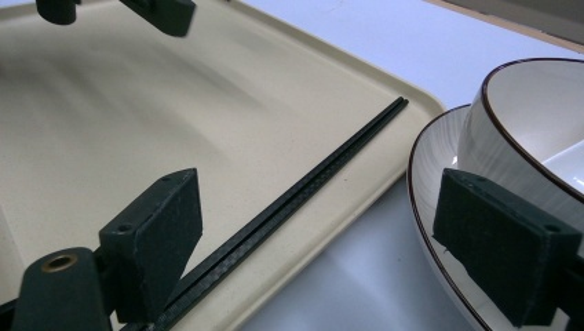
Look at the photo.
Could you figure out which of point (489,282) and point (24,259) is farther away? Point (24,259).
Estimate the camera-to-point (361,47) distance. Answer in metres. It's roughly 0.298m from the lens.
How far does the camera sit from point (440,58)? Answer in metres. It's 0.290m away.
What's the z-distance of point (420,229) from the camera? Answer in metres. It's about 0.122m away.
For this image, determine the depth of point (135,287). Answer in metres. Somewhere near 0.064m.
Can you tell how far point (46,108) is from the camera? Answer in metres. Close to 0.210m.
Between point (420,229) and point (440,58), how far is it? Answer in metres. Approximately 0.231m.
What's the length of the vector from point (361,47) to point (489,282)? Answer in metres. Estimated: 0.271m.
